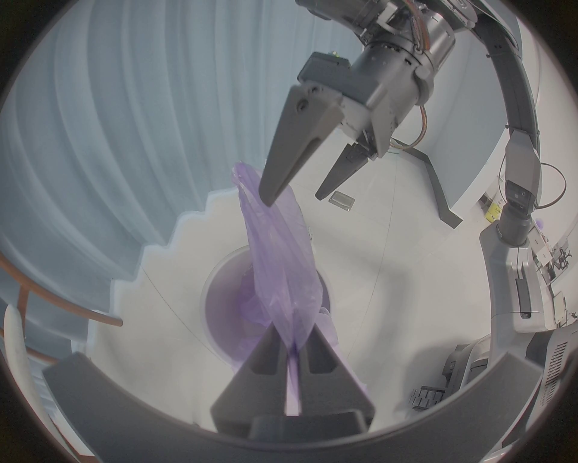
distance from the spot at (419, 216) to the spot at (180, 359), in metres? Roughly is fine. I'd say 1.29 metres.
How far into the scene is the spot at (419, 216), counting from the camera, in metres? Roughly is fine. About 0.78 metres.
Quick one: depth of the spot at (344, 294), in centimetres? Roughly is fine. The spot at (344, 294) sits about 49 centimetres away.
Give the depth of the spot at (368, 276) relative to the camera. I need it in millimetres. About 533 millimetres.
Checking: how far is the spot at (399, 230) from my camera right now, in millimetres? 692 millimetres, roughly.
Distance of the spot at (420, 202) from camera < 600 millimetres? Nope.
